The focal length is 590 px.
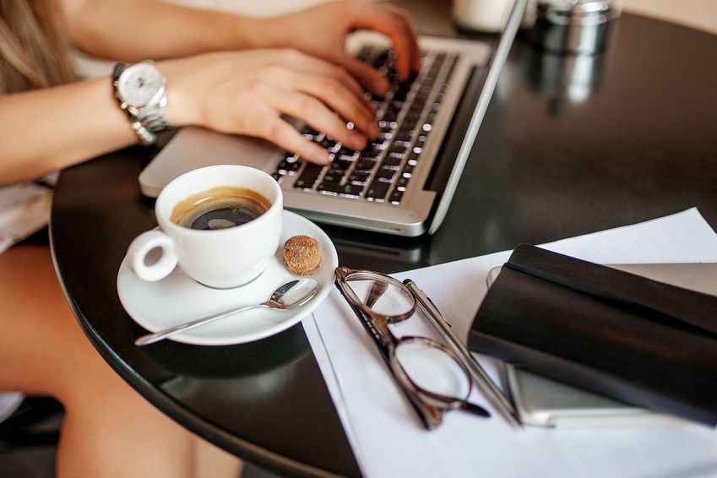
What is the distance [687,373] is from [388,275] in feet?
0.82

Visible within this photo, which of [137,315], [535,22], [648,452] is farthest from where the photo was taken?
[535,22]

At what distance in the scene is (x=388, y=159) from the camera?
2.28 ft

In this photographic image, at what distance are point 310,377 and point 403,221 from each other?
0.65ft

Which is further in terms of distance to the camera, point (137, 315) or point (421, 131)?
point (421, 131)

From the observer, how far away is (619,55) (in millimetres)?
941

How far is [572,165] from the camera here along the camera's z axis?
716mm

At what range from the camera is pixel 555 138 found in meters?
0.77

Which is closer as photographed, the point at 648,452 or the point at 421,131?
the point at 648,452

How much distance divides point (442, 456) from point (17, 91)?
86cm

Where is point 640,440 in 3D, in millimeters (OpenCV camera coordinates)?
(194, 138, 403)

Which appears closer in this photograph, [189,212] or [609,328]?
[609,328]

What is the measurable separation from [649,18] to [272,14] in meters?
0.88

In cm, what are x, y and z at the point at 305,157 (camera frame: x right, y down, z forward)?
(-6, -10, 68)

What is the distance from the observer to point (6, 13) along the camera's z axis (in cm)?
85

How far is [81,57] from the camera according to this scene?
4.17ft

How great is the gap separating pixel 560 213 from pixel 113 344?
0.46 metres

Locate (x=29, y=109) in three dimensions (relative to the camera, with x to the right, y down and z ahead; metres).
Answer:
(-0.40, -0.16, 0.72)

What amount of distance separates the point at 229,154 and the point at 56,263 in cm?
24

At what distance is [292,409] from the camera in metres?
0.44

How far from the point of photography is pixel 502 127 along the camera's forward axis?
2.60 ft

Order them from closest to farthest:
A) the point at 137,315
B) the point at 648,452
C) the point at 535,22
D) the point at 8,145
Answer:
the point at 648,452 → the point at 137,315 → the point at 8,145 → the point at 535,22

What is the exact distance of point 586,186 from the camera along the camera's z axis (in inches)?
26.8
